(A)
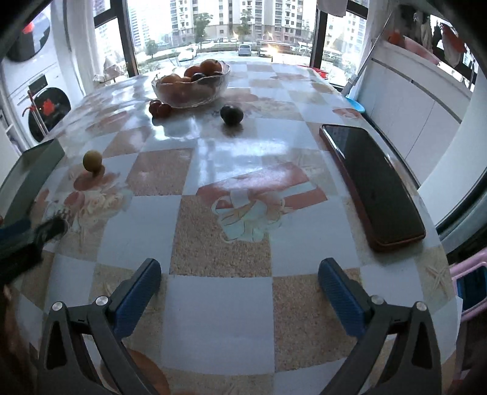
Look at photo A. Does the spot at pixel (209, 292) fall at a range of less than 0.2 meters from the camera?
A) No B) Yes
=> B) Yes
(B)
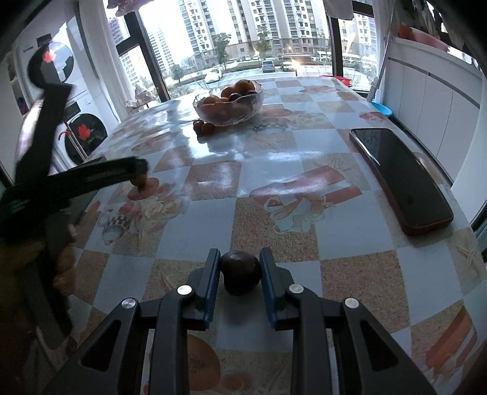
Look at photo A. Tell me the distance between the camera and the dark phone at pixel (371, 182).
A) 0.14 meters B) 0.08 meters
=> A) 0.14 meters
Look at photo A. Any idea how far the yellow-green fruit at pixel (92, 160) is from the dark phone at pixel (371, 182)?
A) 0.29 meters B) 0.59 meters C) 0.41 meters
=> A) 0.29 meters
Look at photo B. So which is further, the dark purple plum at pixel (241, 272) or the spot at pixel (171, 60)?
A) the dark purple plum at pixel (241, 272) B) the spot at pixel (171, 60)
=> B) the spot at pixel (171, 60)
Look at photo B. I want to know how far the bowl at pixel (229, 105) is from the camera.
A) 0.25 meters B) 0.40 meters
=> A) 0.25 meters
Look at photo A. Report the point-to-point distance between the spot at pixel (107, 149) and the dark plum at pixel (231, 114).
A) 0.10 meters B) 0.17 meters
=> B) 0.17 meters
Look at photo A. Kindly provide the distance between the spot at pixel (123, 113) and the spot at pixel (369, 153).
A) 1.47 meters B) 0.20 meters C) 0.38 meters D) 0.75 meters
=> C) 0.38 meters
